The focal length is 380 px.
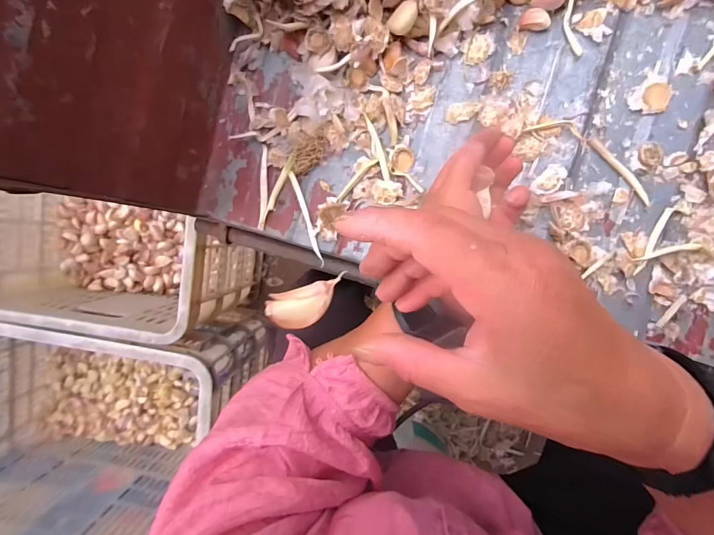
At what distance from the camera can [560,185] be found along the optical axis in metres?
0.336

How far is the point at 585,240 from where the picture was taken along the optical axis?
33.9 cm

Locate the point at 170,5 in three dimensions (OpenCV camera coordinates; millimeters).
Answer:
(-138, -194, 280)

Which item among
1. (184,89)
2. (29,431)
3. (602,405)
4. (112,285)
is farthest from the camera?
(29,431)

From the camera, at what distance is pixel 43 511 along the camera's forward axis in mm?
675

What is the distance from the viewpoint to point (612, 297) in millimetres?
336

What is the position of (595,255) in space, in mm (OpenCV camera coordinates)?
(213, -10, 337)

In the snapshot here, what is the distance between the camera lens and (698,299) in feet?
1.080

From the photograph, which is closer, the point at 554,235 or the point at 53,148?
the point at 53,148

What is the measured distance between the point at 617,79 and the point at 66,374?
1111 millimetres

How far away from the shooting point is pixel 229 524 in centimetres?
21.9

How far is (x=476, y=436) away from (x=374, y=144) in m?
0.673

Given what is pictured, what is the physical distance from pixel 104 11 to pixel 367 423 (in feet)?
1.026

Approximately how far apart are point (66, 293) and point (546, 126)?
2.841 feet

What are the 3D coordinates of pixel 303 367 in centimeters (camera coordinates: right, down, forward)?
(-4.2, 7.8, 29.5)

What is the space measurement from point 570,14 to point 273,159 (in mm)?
297

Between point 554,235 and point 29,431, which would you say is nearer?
point 554,235

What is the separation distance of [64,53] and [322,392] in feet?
0.864

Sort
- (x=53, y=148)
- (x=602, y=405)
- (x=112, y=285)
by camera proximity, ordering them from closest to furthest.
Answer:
(x=602, y=405)
(x=53, y=148)
(x=112, y=285)

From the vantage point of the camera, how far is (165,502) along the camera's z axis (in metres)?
0.269

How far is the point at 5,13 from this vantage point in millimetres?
183

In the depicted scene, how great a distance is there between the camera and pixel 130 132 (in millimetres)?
271

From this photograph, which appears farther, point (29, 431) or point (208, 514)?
point (29, 431)
